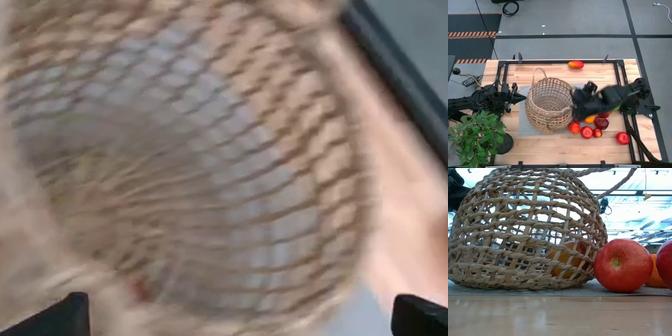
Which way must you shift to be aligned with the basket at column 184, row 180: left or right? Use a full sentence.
The basket at column 184, row 180 lies to the gripper's left.
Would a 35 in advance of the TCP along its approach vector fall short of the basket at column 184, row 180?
No.
